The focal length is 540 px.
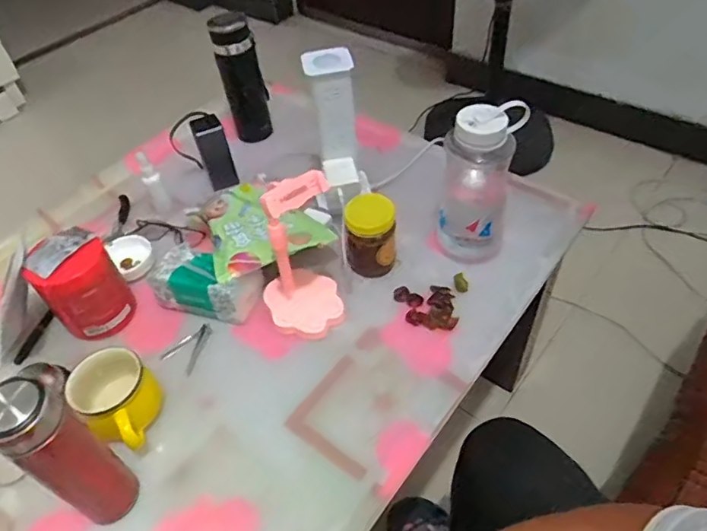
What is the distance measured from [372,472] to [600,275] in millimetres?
1463

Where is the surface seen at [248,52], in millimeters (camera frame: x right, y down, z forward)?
(-197, -398, 1004)

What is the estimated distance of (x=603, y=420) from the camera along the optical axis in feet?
5.327

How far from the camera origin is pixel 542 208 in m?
0.950

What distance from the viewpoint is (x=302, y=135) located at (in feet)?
3.815

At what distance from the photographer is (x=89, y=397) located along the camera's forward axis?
65.2 cm

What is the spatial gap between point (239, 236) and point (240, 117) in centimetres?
37.6

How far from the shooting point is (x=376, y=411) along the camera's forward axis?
69.1 centimetres

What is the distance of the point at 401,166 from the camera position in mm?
1065

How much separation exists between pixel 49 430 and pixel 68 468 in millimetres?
69

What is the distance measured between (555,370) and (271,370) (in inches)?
45.99

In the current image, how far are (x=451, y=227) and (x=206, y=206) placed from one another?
40.5cm

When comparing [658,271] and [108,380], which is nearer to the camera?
[108,380]

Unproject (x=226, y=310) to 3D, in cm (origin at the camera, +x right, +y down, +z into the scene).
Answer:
(-17.7, 6.3, 75.3)

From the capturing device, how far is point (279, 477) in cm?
64.6

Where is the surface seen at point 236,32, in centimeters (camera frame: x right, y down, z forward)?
(-20.8, -41.6, 96.0)

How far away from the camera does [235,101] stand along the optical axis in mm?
1057

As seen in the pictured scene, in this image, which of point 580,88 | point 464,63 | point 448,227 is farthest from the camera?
point 464,63

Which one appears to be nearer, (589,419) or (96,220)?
(96,220)

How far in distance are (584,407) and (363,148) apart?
1.113 m

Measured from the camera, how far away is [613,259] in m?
1.828

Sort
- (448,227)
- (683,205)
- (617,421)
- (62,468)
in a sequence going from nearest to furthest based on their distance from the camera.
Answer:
1. (62,468)
2. (448,227)
3. (617,421)
4. (683,205)

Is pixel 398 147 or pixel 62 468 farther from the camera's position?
pixel 398 147
